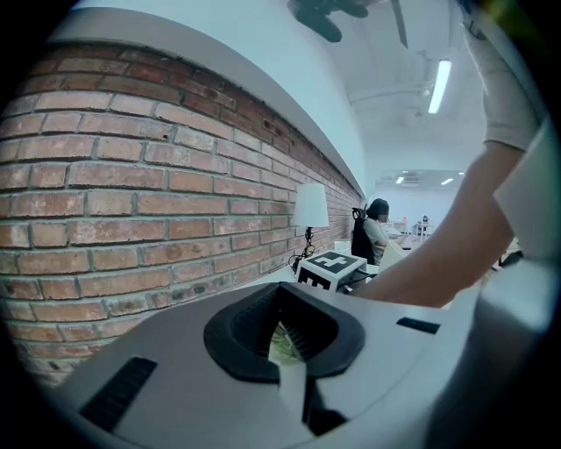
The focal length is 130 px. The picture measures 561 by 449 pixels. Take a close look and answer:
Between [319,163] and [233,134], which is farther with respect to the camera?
[319,163]

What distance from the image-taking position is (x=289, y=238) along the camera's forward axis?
0.629 m

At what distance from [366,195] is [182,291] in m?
3.311

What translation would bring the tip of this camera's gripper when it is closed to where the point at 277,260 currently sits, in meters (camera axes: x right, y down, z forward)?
(-0.016, 0.121, 0.458)

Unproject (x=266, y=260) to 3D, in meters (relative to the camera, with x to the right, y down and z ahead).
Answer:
(-0.050, 0.159, 0.517)

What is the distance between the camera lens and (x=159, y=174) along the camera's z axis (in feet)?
0.747

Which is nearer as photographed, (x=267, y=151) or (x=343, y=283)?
(x=343, y=283)

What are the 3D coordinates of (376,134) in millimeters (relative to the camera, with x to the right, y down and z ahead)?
(2313, -2069, 2392)

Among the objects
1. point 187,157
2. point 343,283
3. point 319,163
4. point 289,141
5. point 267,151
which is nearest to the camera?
point 343,283

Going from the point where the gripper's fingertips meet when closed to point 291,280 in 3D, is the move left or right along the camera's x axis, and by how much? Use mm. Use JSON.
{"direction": "right", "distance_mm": 38}

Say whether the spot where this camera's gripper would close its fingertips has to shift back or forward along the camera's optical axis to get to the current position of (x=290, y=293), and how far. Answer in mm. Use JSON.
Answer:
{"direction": "back", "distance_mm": 21}

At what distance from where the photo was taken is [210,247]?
339mm

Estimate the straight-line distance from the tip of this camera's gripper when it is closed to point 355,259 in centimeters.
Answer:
10.3

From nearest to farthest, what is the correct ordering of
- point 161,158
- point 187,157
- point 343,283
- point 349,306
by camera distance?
point 349,306 → point 343,283 → point 161,158 → point 187,157

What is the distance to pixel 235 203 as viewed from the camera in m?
0.394

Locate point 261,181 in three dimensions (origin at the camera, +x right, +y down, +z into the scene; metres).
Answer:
(-0.065, -0.148, 0.471)

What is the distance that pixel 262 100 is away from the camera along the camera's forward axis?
0.418 meters

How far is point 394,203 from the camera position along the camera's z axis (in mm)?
4289

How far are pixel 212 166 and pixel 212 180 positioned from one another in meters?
0.040

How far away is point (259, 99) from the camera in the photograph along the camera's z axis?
1.339 feet

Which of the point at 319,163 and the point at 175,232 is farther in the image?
the point at 319,163

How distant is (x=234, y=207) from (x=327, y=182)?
2.758 feet

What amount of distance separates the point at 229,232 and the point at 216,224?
51 mm

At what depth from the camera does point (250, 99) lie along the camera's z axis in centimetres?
38.4

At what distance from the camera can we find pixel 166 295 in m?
0.242

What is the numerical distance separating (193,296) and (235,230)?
0.755 ft

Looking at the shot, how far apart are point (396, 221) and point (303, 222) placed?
608.0 cm
